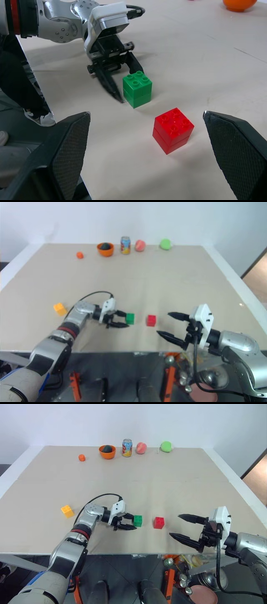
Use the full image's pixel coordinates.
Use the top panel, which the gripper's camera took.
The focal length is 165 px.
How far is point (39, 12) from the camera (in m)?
0.243
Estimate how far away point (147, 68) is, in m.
0.295
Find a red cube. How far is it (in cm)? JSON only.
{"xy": [173, 129], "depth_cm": 17.0}
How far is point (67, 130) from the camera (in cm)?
6.9
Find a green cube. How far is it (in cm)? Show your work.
Pixel: (137, 89)
Edges: (131, 74), (144, 104)
Apparent span = sqrt((144 - 131)^2 + (104 - 74)^2) = 33 px
True span ≈ 4.6 cm
Depth = focal length * true span / apparent span = 165 * 4.6 / 33 = 23.0 cm
